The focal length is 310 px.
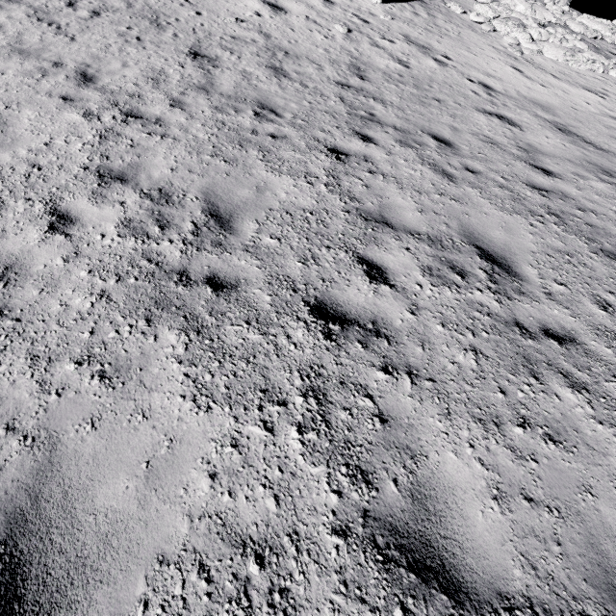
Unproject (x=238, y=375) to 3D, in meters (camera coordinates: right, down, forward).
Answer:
(-0.66, 0.64, 2.89)

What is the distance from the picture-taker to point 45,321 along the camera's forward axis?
9.93 ft

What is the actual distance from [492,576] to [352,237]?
3793mm

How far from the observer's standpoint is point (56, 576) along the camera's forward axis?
1886mm

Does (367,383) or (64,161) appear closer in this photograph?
(367,383)

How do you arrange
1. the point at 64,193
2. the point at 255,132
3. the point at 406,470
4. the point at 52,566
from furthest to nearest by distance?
1. the point at 255,132
2. the point at 64,193
3. the point at 406,470
4. the point at 52,566

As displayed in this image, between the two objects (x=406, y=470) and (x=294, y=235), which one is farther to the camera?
(x=294, y=235)

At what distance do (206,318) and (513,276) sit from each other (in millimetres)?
4191

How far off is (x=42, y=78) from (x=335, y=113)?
633 cm

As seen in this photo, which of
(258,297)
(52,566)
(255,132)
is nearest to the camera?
(52,566)

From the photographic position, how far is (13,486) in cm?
215

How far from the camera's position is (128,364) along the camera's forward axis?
2840 mm

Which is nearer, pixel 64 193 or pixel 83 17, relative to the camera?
pixel 64 193

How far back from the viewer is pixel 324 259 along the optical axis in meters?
4.14

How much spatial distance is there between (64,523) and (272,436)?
1469 mm

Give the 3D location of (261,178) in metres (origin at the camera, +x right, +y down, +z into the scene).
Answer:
(-0.79, -2.19, 5.21)

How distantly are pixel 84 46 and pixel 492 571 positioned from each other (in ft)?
40.7

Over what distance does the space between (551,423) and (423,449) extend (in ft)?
4.50

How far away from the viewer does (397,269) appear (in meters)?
4.18

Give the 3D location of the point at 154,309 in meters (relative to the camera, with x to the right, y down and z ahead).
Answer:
(-1.64, 0.02, 3.28)

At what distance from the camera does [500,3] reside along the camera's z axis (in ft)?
56.1

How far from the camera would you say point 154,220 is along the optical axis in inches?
166

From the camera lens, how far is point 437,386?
3070 millimetres
